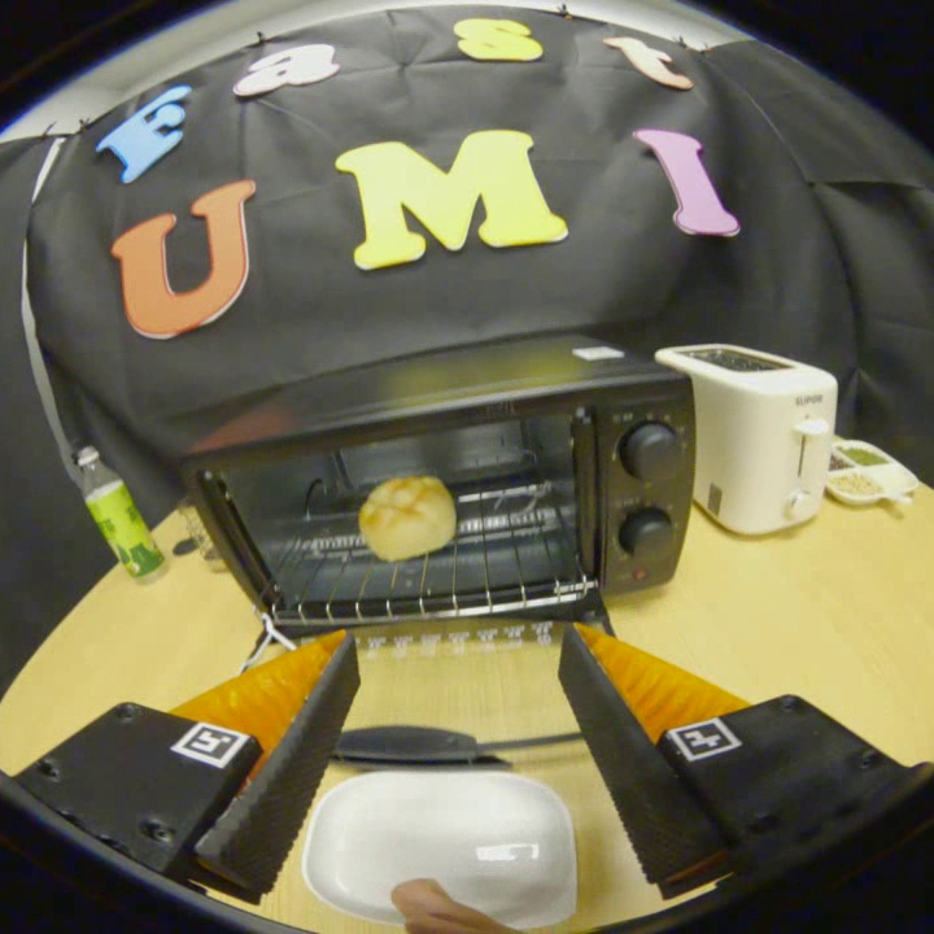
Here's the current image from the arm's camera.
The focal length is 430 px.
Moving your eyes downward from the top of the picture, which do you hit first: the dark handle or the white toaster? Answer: the white toaster
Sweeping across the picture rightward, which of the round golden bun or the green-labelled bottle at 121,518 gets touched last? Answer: the round golden bun
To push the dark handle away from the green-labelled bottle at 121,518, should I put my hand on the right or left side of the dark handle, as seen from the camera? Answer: left
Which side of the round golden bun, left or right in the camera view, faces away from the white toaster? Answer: left
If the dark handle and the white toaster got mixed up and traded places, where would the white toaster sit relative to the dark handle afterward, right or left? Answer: left
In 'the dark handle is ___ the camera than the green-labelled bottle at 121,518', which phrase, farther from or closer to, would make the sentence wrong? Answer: farther from
